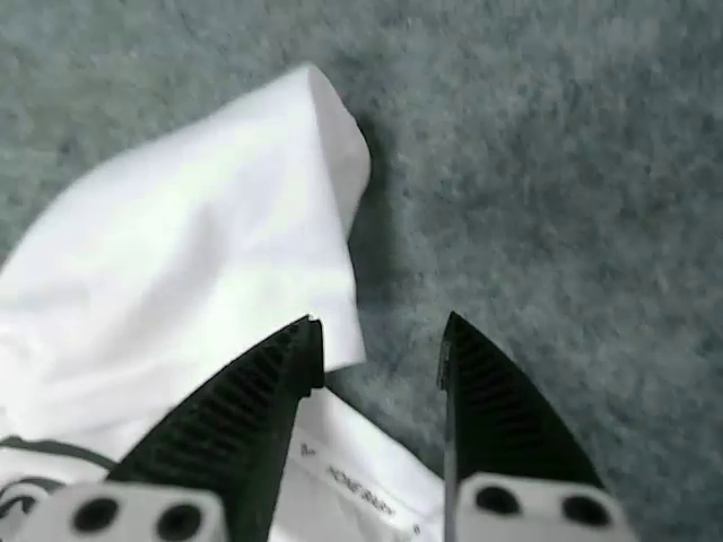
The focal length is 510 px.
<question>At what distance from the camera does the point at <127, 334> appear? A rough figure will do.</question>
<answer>Somewhere near 15 centimetres.</answer>
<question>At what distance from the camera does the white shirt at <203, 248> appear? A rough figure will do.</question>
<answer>Somewhere near 14 centimetres.</answer>
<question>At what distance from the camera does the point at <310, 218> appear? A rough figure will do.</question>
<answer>Somewhere near 14 centimetres.</answer>
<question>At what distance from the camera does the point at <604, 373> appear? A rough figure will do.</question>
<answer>Somewhere near 16 centimetres.</answer>
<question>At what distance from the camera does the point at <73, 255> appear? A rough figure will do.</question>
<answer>Somewhere near 14 centimetres.</answer>
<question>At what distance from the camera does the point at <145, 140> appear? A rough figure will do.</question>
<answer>Somewhere near 17 centimetres.</answer>
